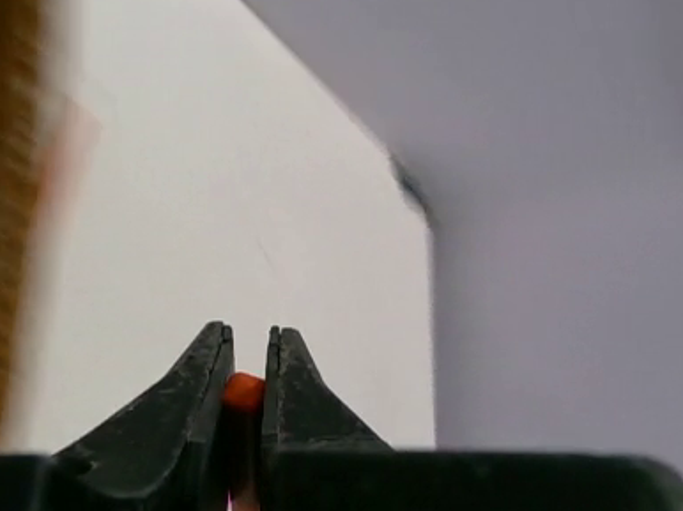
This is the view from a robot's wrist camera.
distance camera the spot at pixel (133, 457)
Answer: 7.6 cm
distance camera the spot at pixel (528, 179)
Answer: 95.7 cm
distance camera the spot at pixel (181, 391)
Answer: 10.0 cm
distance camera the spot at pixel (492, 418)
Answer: 89.9 cm
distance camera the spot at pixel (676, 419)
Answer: 80.9 cm
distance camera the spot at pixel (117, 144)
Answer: 44.7 cm
